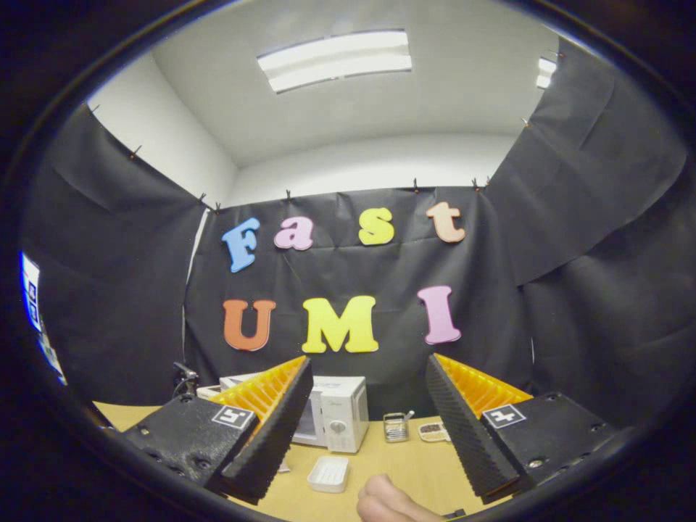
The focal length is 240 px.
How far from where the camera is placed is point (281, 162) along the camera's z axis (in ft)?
7.249

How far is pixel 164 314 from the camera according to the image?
1.030m

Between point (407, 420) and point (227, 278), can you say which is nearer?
point (407, 420)

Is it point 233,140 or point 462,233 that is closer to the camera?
point 462,233

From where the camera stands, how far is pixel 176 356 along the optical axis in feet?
3.262

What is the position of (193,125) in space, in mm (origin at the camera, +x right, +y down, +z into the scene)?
(-1679, -1657, 1665)

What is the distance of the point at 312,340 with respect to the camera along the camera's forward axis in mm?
1043

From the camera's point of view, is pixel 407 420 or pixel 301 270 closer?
pixel 407 420

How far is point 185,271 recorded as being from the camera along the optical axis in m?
1.265

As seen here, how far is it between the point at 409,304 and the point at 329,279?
423mm

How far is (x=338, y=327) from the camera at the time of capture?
3.476ft

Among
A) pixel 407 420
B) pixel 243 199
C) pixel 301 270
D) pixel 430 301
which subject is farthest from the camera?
pixel 243 199

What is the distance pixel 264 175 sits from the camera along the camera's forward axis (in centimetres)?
212.2

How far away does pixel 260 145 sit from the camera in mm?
2248

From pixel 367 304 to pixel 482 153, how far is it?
202.4 centimetres

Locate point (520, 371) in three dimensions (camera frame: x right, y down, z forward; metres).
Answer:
(0.819, 0.599, 0.767)

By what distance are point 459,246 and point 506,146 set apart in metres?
1.904

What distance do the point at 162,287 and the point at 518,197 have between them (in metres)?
2.071

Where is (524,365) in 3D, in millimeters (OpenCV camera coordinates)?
(842, 571, 775)

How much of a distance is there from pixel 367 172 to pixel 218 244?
1329mm

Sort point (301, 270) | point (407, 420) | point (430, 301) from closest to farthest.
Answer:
point (407, 420) → point (430, 301) → point (301, 270)

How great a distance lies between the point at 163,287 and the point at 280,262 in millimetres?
785

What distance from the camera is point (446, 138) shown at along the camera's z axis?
1.972 m
